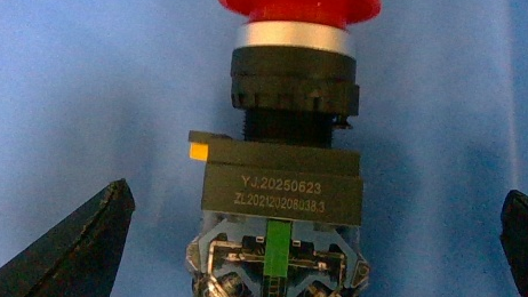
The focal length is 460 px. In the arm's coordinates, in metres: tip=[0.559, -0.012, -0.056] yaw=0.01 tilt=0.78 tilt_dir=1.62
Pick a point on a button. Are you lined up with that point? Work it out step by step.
Button: pixel (281, 153)
Spot straight below the gripper: (307, 185)
Gap right in the picture ≈ -0.006 m
Gap up in the picture ≈ 0.006 m
Picture right, in the arm's axes = (cos(yaw), sin(yaw)) = (cos(0.01), sin(0.01)) = (1.000, 0.010)
Picture up, in the arm's axes = (-sin(yaw), cos(yaw)) = (-0.010, 1.000)
Move = gap right × picture right + gap up × picture up = -0.006 × (1.000, 0.010) + 0.006 × (-0.010, 1.000) = (-0.006, 0.006) m
Target = tip + move = (0.559, -0.012) + (-0.006, 0.006) = (0.553, -0.006) m
Distance to move = √((-0.006)² + 0.006²) = 0.008 m
Lined up (within 0.02 m)? 0.008 < 0.02, so yes
